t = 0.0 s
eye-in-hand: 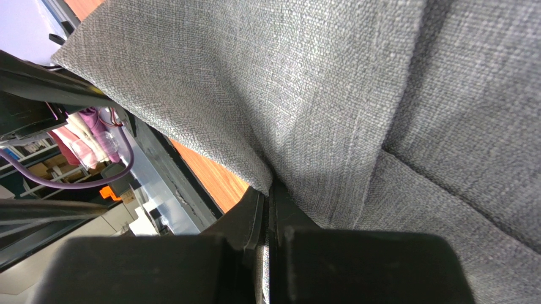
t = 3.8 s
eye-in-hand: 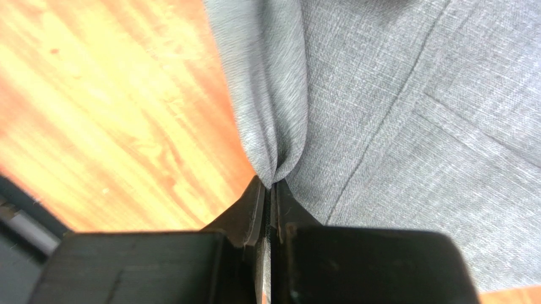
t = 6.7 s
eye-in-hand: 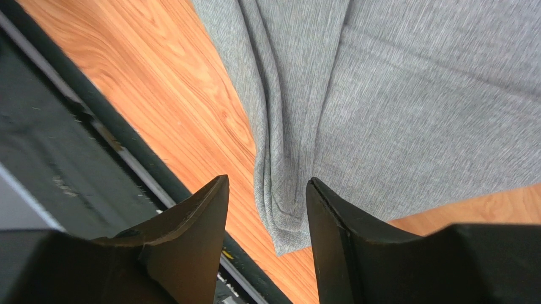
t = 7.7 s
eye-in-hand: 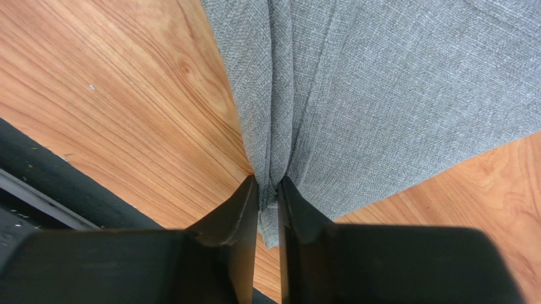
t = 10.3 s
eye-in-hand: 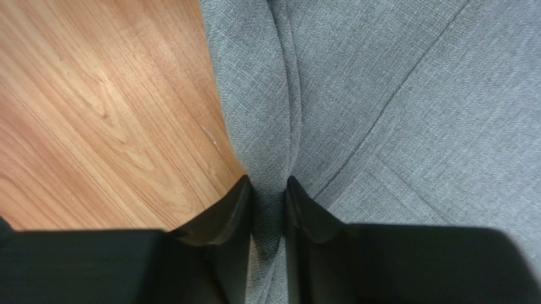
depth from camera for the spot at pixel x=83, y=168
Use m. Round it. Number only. 0.14
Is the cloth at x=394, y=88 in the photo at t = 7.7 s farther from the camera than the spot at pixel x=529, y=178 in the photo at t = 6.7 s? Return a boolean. False
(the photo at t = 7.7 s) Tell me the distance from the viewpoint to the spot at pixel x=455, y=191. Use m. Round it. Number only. 0.18
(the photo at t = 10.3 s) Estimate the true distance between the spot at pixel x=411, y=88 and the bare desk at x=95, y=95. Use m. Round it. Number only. 0.16
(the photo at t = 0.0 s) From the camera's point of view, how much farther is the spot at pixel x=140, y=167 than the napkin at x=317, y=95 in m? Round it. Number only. 0.52
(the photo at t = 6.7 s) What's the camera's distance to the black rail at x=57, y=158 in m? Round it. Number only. 0.27
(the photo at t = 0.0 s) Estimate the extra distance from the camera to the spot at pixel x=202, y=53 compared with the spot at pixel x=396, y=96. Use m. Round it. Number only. 0.05
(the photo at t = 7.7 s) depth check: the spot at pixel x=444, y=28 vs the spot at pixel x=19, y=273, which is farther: spot at pixel x=444, y=28
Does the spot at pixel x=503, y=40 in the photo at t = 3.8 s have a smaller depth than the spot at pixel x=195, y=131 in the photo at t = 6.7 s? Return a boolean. True
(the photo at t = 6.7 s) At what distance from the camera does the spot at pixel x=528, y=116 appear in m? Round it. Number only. 0.16
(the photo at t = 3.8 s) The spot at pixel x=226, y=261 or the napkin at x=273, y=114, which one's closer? spot at pixel x=226, y=261
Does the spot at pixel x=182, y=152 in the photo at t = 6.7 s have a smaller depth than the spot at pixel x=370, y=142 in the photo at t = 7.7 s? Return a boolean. False
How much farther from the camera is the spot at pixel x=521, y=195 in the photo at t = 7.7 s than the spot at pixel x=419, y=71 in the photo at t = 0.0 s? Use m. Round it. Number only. 0.12
